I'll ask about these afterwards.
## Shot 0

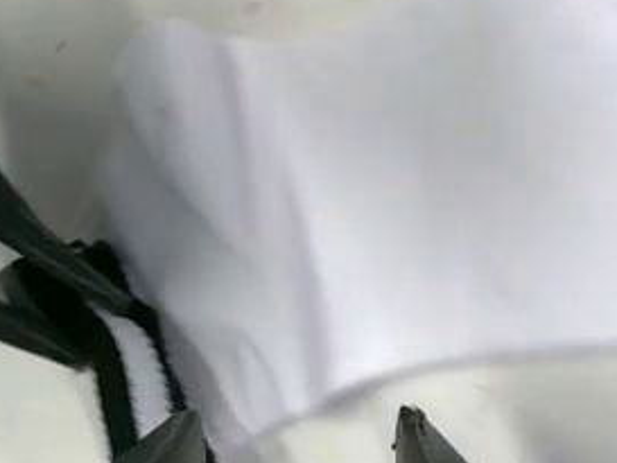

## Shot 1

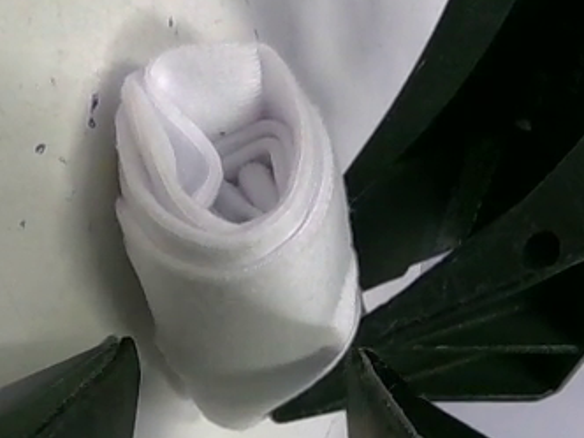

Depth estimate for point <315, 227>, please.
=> The camera's distance to point <315, 227> comes out to 5.0 in.
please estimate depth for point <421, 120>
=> The camera's distance to point <421, 120> comes out to 6.6 in.
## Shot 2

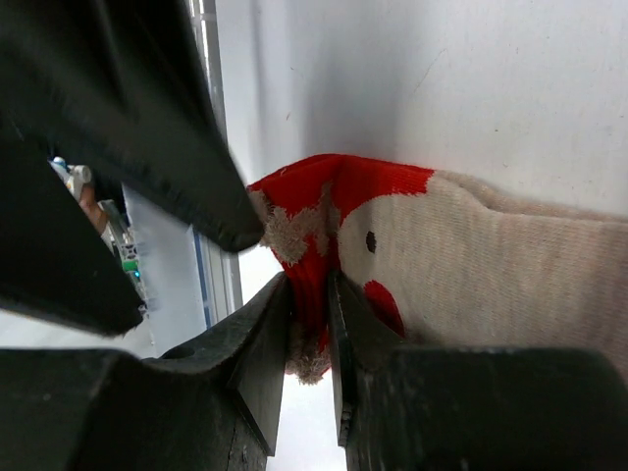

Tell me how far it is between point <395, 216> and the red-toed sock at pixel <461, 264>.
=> Point <395, 216> and the red-toed sock at pixel <461, 264> sit about 1.0 in from each other.
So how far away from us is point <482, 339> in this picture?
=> The depth of point <482, 339> is 3.8 in.
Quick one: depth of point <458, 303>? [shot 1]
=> By my estimate, point <458, 303> is 5.9 in from the camera.
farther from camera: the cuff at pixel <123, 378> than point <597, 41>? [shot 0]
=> yes
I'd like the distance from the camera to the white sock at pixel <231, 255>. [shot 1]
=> The camera is separated from the white sock at pixel <231, 255> by 4.7 in.
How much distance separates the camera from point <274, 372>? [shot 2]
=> The depth of point <274, 372> is 4.7 in.
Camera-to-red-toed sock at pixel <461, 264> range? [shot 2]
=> Looking through the camera, the red-toed sock at pixel <461, 264> is about 3.8 in away.
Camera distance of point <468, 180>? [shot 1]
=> Point <468, 180> appears at a camera distance of 7.5 in.
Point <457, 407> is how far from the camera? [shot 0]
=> The estimated depth of point <457, 407> from the camera is 7.8 in.
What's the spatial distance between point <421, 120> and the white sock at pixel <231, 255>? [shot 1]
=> Point <421, 120> and the white sock at pixel <231, 255> sit about 2.7 in from each other.
